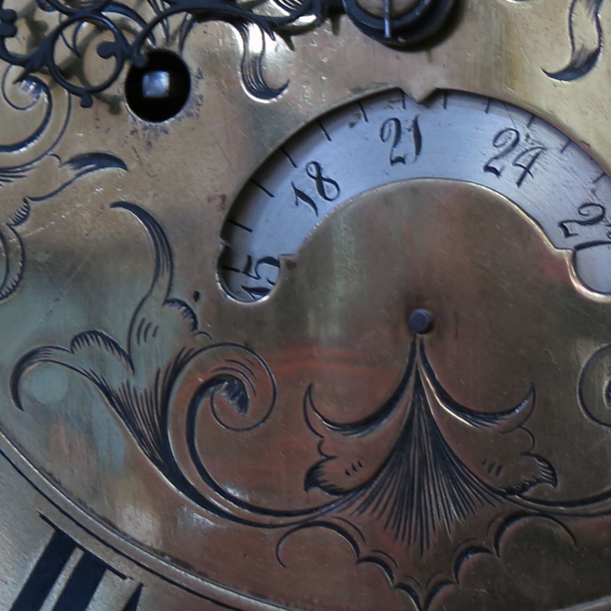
| the engraved leaf motif seen at <423, 480> depth value | 32.6 cm |
| distance from the engraved leaf motif seen at <423, 480> to point <247, 503> | 2.8 cm |
| range to point <508, 354> | 32.6 cm |
